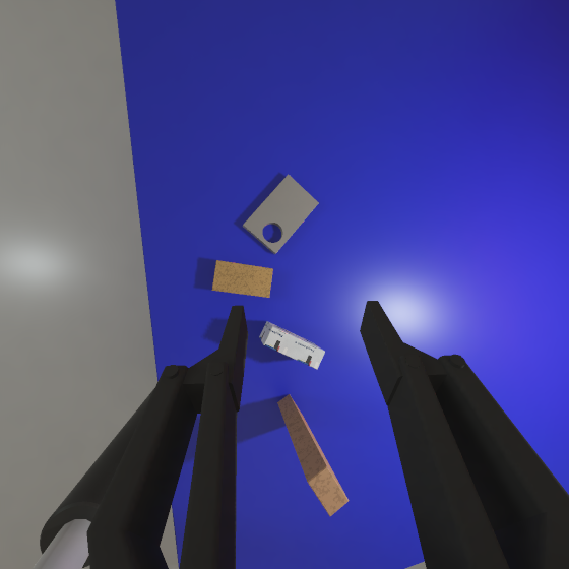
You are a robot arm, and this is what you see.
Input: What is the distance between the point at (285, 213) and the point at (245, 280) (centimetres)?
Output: 13
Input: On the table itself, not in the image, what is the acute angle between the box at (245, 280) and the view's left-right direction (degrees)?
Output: 8
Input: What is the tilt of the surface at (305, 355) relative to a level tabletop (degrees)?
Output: 0
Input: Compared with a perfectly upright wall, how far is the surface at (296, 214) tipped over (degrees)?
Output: 90
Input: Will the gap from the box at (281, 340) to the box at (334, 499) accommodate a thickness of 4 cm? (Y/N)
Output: Y
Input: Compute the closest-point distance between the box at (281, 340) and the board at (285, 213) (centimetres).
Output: 11
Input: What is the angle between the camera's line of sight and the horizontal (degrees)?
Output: 79
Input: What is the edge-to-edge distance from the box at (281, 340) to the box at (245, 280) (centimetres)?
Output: 4
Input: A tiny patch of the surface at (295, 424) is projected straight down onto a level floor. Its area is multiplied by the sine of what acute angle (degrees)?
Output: 0
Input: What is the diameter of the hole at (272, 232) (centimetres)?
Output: 3
